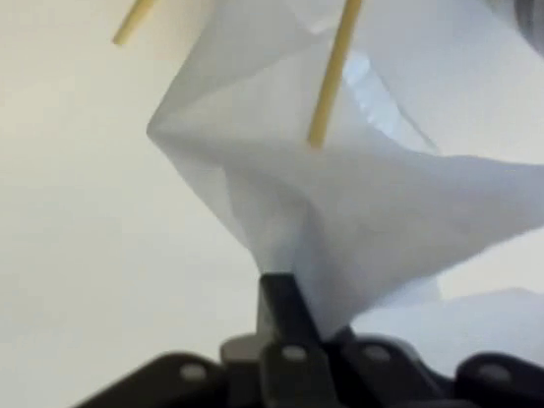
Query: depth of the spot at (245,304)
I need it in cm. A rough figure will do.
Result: approx. 40 cm
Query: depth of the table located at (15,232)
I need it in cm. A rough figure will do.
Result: approx. 36 cm
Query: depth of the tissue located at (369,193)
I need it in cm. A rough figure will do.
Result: approx. 17 cm
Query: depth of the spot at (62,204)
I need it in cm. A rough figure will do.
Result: approx. 36 cm
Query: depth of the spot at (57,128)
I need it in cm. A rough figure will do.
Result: approx. 34 cm
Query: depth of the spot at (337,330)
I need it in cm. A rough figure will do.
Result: approx. 14 cm
